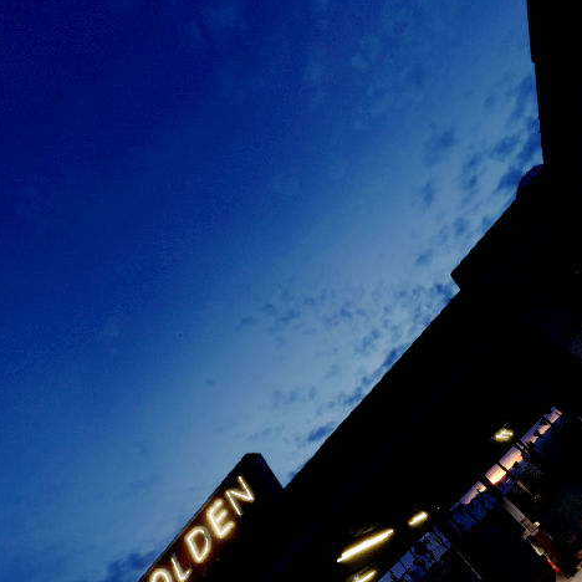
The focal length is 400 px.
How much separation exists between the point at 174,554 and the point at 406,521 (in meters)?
6.67

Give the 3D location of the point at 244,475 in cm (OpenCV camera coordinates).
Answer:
(-100, 414, 861)

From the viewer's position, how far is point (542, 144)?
2989 mm

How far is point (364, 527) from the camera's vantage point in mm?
8402

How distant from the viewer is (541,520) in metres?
26.3

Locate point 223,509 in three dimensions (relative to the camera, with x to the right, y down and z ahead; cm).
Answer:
(-148, 493, 866)

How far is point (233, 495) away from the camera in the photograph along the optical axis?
8621 mm

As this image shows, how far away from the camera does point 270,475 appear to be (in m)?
8.53

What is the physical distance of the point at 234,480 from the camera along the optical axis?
344 inches

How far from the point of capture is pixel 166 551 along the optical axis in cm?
917

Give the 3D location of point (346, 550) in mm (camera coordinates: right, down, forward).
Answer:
(1230, 5699, 8067)

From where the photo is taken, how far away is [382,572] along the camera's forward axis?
1612 centimetres

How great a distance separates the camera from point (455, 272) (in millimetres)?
5136
